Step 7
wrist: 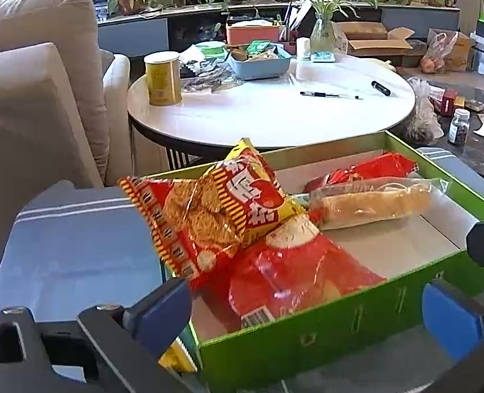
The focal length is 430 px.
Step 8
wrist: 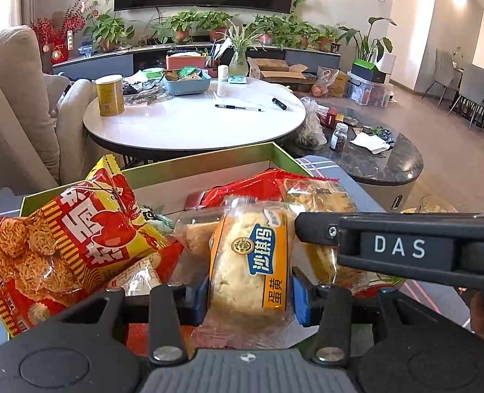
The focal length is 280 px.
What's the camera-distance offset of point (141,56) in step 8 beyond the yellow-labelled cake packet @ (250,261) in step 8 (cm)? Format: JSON {"value_cm": 177}
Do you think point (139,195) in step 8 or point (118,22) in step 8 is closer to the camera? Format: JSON {"value": "point (139,195) in step 8"}
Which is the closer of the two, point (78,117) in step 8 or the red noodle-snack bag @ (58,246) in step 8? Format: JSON {"value": "red noodle-snack bag @ (58,246) in step 8"}
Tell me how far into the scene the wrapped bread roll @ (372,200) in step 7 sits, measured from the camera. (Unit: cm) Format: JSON {"value_cm": 36}
